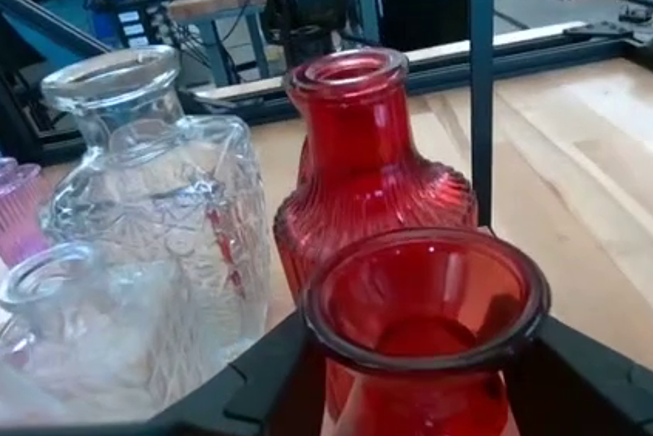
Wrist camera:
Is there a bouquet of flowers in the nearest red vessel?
No, there is not.
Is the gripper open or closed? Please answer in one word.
Open
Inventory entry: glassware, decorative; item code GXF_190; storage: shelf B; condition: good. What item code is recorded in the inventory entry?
GXF_190
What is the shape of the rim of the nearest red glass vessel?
The rim is round.
